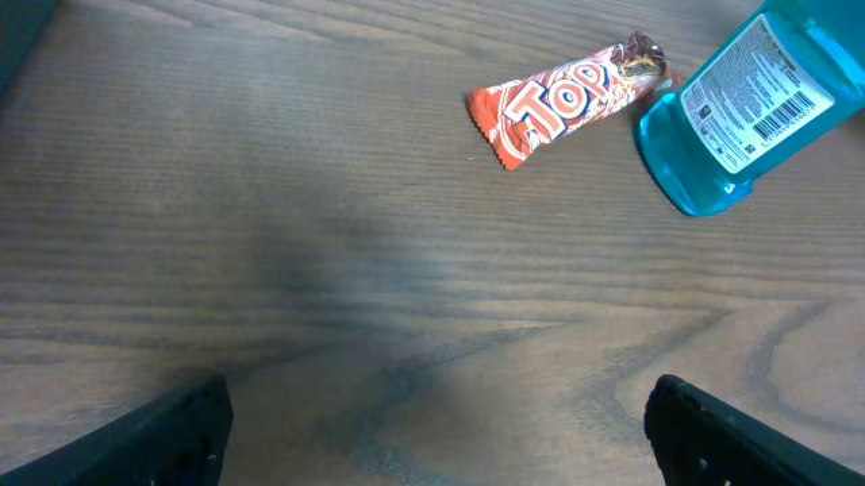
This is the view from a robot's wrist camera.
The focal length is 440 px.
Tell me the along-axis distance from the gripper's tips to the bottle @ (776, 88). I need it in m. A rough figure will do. About 0.15 m.
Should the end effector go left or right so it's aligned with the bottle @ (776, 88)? Right.
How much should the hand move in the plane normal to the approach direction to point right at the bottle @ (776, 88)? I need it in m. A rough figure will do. 0.16 m to the right, 0.05 m up.
